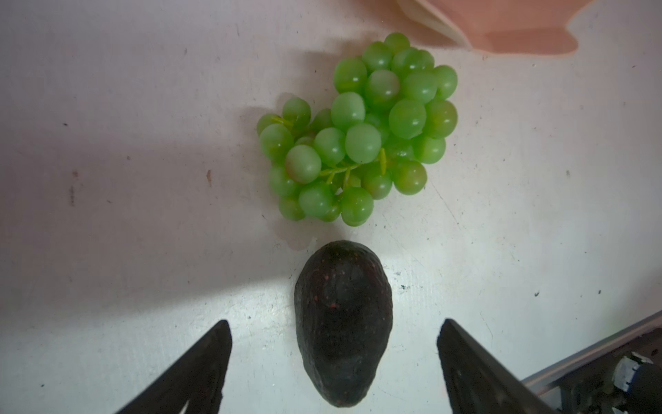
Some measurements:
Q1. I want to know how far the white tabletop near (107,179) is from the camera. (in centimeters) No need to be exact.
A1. 13

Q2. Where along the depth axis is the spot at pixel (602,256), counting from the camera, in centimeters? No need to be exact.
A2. 27

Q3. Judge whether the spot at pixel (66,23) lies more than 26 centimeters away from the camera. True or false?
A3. false

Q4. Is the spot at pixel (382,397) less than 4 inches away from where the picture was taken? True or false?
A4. false

